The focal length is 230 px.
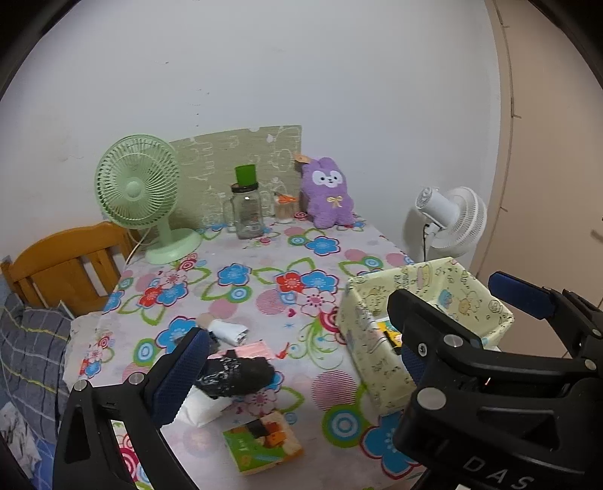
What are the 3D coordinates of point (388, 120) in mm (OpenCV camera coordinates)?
(294, -494, 655)

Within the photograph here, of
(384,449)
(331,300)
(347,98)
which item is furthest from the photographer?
(347,98)

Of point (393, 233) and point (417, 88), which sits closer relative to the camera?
point (417, 88)

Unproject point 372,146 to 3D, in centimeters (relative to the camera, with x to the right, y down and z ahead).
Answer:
(23.2, -39.7, 69.7)

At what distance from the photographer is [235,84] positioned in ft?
1.59

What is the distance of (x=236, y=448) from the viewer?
0.570 feet

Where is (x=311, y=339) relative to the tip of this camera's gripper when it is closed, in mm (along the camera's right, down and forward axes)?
(12, 77, 199)

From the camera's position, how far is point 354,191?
0.77 metres

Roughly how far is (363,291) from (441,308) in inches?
6.56

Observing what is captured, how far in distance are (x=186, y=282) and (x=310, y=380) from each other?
33.0 cm

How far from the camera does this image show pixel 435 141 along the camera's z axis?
2.411 feet

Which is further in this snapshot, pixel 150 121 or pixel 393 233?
pixel 393 233

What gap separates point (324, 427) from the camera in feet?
0.71

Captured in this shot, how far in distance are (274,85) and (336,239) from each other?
18.97 inches

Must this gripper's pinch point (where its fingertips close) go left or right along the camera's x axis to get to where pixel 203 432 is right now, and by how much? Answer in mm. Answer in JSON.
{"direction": "left", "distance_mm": 119}

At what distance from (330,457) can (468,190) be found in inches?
35.38

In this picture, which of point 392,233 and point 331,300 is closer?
point 331,300

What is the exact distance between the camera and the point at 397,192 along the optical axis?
2.684 ft

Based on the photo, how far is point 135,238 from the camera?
23.74 inches

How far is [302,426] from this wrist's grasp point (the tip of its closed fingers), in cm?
17.6

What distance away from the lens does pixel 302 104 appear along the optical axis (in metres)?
0.57

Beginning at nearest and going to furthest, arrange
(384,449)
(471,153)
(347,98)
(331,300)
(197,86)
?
(384,449)
(331,300)
(197,86)
(347,98)
(471,153)

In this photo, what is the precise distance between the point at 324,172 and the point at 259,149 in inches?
7.96

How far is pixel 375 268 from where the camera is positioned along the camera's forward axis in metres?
0.47

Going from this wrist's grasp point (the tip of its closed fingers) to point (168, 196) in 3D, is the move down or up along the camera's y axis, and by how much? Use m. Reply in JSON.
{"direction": "up", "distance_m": 0.178}

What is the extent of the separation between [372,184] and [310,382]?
705 mm

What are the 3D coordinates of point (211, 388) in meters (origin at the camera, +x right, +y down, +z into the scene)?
(-0.104, 0.141, 0.220)
